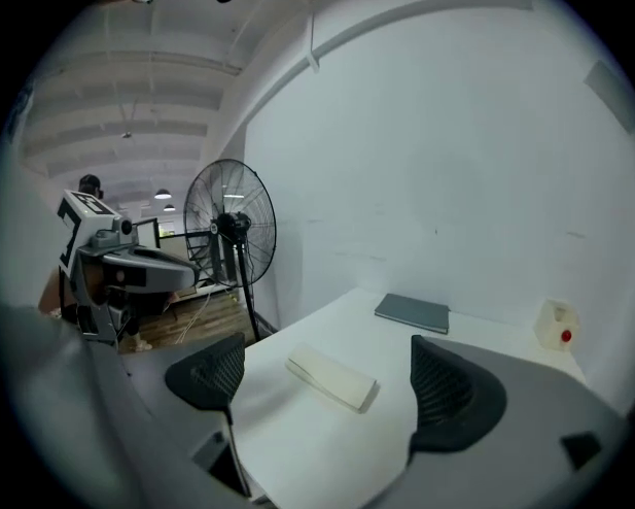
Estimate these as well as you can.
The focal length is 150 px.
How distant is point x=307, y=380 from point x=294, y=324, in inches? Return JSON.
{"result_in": 7.7}
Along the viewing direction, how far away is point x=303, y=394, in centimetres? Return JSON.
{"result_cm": 22.1}
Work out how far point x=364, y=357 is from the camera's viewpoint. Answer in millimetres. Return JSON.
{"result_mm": 297}
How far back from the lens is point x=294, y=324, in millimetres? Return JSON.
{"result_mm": 430}
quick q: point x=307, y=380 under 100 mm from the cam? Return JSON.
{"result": false}
